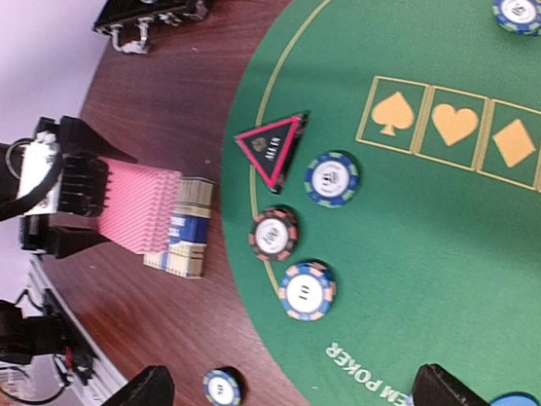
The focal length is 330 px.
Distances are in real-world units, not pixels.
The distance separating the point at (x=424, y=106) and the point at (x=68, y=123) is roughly 269 millimeters.
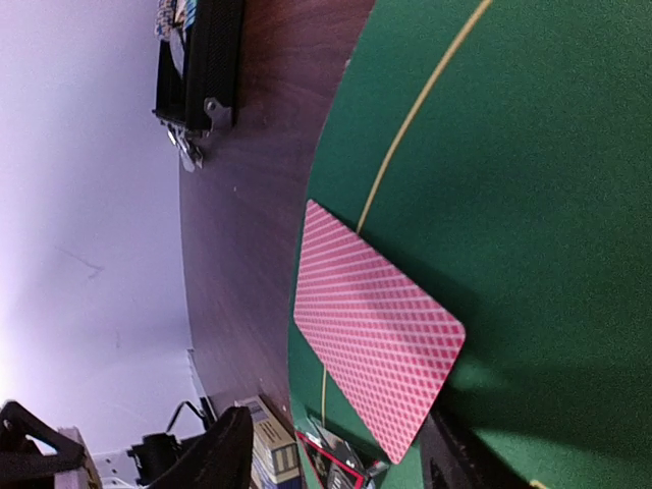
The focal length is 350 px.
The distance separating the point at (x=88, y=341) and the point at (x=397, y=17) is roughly 681 millimeters.
